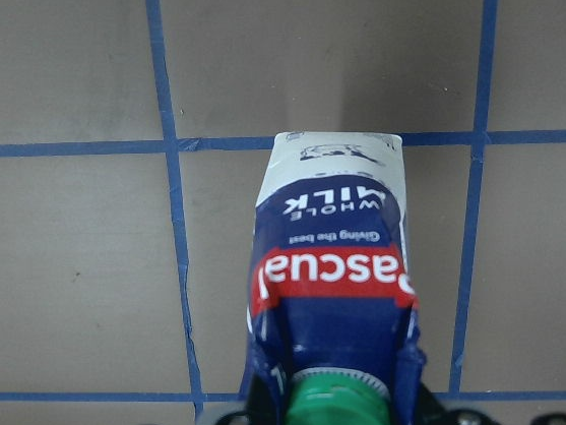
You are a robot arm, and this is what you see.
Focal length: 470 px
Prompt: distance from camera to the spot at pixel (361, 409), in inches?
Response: From the viewpoint of this photo, the spot at pixel (361, 409) is 5 in away.

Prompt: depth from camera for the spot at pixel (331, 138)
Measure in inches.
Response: The distance between the lens and the spot at pixel (331, 138) is 9 in.

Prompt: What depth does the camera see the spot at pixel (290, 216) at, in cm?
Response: The estimated depth of the spot at pixel (290, 216) from the camera is 17 cm.

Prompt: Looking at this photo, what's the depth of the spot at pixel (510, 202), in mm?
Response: The distance between the lens and the spot at pixel (510, 202) is 370 mm.

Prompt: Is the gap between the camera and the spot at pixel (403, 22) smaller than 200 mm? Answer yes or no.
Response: no

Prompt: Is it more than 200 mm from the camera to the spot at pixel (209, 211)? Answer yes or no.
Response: yes

